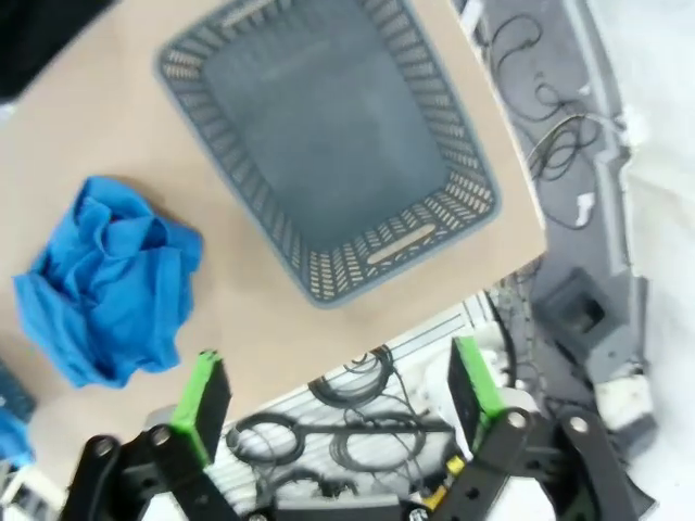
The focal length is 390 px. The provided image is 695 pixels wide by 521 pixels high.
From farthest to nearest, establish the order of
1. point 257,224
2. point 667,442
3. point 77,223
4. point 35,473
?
1. point 667,442
2. point 35,473
3. point 77,223
4. point 257,224

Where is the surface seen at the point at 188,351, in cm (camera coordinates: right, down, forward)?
(-23.7, 11.7, 54.9)

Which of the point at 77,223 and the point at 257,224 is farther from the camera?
the point at 77,223

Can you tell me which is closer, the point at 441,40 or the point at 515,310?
the point at 441,40

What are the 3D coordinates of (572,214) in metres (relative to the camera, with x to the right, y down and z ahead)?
(1.000, -0.258, 1.542)

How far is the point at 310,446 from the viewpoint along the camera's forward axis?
2.880 ft

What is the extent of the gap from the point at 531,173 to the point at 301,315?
1.288 metres

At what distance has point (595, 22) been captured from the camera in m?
1.105

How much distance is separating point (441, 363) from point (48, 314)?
705 mm

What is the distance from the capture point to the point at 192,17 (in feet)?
1.176

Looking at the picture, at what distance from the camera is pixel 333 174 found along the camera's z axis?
1.518 feet

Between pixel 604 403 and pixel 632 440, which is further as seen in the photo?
pixel 632 440

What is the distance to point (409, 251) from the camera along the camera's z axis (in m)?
0.404

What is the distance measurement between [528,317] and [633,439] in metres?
1.431

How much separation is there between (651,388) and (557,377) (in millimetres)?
774

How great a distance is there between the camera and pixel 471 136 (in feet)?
1.108

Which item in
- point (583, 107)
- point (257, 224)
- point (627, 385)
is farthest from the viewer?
point (627, 385)

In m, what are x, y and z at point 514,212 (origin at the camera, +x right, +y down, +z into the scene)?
(0.233, -0.084, 0.514)

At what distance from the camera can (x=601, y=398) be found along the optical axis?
1.590 meters

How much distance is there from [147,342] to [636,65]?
170.2 centimetres

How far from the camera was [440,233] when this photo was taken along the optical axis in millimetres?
401

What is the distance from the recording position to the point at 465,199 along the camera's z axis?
0.421 metres

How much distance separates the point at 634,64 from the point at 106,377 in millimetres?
1767
